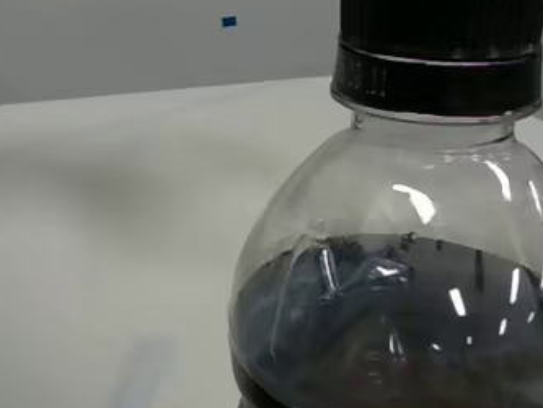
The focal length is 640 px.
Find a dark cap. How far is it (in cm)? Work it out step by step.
Pixel: (419, 26)
Opposite edges: (341, 16), (540, 34)
Apparent span = √((540 − 341)² + (34 − 16)²) = 200 px
Actual span ≈ 2.8 cm
Depth = focal length × actual span ÷ apparent span = 640 × 2.8 ÷ 200 = 9.0 cm
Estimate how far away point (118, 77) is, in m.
1.191
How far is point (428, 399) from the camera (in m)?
0.090
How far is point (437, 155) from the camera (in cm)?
9.3
